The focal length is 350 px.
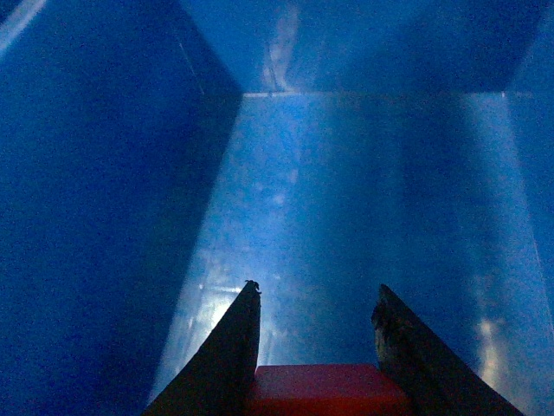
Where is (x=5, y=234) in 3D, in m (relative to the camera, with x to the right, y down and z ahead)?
(-0.155, 0.010, 0.192)

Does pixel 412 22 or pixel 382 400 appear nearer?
pixel 382 400

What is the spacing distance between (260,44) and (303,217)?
17.8 centimetres

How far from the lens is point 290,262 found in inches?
11.13

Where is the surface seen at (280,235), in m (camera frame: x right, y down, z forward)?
(-0.002, 0.017, 0.295)

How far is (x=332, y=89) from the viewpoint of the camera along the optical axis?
0.359m

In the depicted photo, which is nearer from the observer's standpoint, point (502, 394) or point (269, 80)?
point (502, 394)

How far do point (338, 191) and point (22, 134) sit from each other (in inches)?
9.01

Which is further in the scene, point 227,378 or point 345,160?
point 345,160

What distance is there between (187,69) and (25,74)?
16.9cm

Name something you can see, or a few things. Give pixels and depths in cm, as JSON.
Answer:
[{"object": "block", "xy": [325, 389], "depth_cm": 7.1}]

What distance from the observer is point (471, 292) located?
25.1 cm

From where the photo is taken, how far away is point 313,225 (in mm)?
295

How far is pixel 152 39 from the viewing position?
29.9cm

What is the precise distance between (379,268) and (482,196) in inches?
4.19

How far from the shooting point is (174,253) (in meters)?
0.300

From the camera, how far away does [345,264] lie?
27.5 cm

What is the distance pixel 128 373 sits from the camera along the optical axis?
0.260 meters
